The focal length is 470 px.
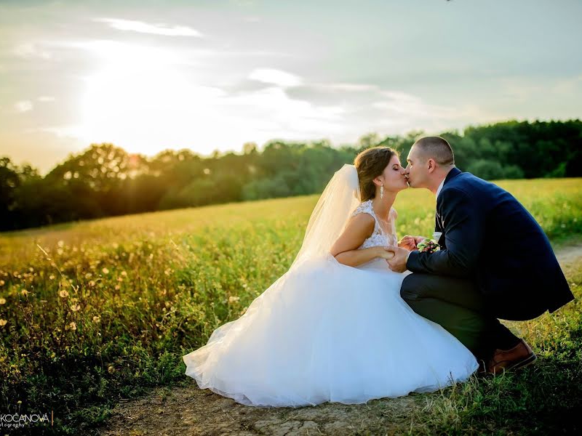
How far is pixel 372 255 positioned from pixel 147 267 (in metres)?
4.91

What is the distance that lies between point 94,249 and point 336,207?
23.6 ft

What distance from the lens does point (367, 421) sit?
3824 millimetres

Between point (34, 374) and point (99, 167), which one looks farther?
point (99, 167)

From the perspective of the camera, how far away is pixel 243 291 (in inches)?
282

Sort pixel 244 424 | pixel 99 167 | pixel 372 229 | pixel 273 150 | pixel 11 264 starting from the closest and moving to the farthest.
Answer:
1. pixel 244 424
2. pixel 372 229
3. pixel 11 264
4. pixel 99 167
5. pixel 273 150

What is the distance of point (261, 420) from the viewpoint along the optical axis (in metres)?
4.04

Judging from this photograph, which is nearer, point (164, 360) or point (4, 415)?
point (4, 415)

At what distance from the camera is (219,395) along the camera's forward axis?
4.67 meters

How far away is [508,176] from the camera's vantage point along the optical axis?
45.4 metres

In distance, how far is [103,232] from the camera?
15739 mm

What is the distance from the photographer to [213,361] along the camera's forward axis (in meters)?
4.79

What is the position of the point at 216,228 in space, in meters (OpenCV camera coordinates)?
(-2.26, 0.32, 14.19)

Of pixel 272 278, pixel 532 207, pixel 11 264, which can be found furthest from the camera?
pixel 532 207

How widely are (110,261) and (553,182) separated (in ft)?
93.9

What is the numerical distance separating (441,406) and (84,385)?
11.9 ft

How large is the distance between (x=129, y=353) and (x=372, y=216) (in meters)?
3.35

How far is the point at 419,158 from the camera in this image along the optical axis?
4.80 meters

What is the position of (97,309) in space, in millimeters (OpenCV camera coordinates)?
(-2618, 1237, 6329)

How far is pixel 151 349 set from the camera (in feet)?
18.7

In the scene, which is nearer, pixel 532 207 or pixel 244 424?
pixel 244 424

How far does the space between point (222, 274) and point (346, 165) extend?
3.56 m

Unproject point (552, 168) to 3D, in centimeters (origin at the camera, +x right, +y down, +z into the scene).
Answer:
(2441, -465, 4382)
